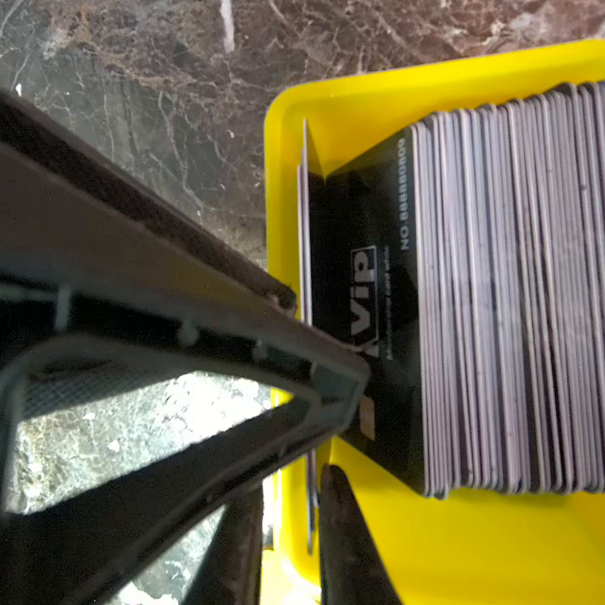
Moving the black plastic vip card at x=362, y=207 over to the bright yellow plastic tray at x=476, y=547 requires a horizontal shift in the frame to the right.
The vertical direction in the picture that takes the bright yellow plastic tray at x=476, y=547 to the black plastic vip card at x=362, y=207 is up.
